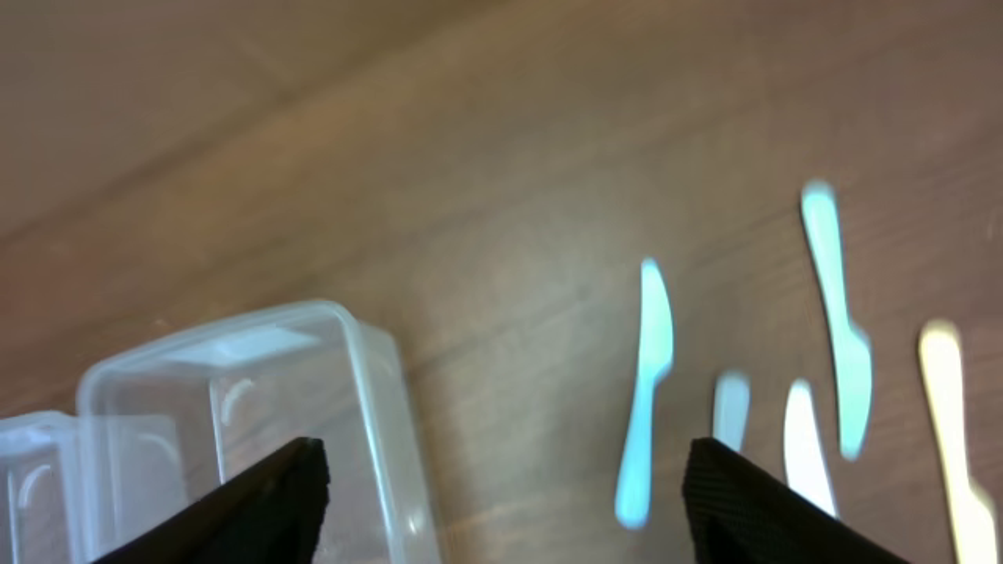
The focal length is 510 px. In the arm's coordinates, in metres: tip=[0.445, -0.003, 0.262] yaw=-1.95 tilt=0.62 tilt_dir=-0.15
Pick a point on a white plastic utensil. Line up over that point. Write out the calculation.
White plastic utensil: at (655, 345)
Spot straight below the gripper: (559, 394)
Gap right in the image ≈ 0.066 m
Gap up in the image ≈ 0.034 m
Image right, in the arm's axes = (cos(yaw), sin(yaw)) = (cos(-1.95), sin(-1.95)) = (-0.370, -0.929)
Image up, in the arm's axes = (-sin(yaw), cos(yaw)) = (0.929, -0.370)
Move = gap right × image right + gap up × image up = 0.066 × (-0.370, -0.929) + 0.034 × (0.929, -0.370) = (0.007, -0.074) m
New position = tip + move = (0.445, -0.003) + (0.007, -0.074) = (0.452, -0.077) m
Length of the move = √(0.007² + (-0.074)²) = 0.074 m
Lined up before the move (within 0.02 m)? 0.074 ≥ 0.02, so no
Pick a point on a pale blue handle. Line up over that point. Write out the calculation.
Pale blue handle: at (635, 464)
Spot straight below the gripper: (559, 394)
Gap right in the image ≈ 0.050 m
Gap up in the image ≈ -0.045 m
Image right, in the arm's axes = (cos(yaw), sin(yaw)) = (cos(-1.95), sin(-1.95)) = (-0.370, -0.929)
Image up, in the arm's axes = (-sin(yaw), cos(yaw)) = (0.929, -0.370)
Move = gap right × image right + gap up × image up = 0.050 × (-0.370, -0.929) + (-0.045) × (0.929, -0.370) = (-0.060, -0.030) m
New position = tip + move = (0.445, -0.003) + (-0.060, -0.030) = (0.385, -0.033) m
Length of the move = √((-0.060)² + (-0.030)²) = 0.067 m
Lined up before the move (within 0.02 m)? 0.067 ≥ 0.02, so no
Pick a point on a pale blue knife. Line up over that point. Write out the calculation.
Pale blue knife: at (851, 343)
Spot straight below the gripper: (559, 394)
Gap right in the image ≈ 0.189 m
Gap up in the image ≈ 0.034 m
Image right, in the arm's axes = (cos(yaw), sin(yaw)) = (cos(-1.95), sin(-1.95)) = (-0.370, -0.929)
Image up, in the arm's axes = (-sin(yaw), cos(yaw)) = (0.929, -0.370)
Move = gap right × image right + gap up × image up = 0.189 × (-0.370, -0.929) + 0.034 × (0.929, -0.370) = (-0.038, -0.188) m
New position = tip + move = (0.445, -0.003) + (-0.038, -0.188) = (0.407, -0.191) m
Length of the move = √((-0.038)² + (-0.188)²) = 0.192 m
Lined up before the move (within 0.02 m)? 0.192 ≥ 0.02, so no
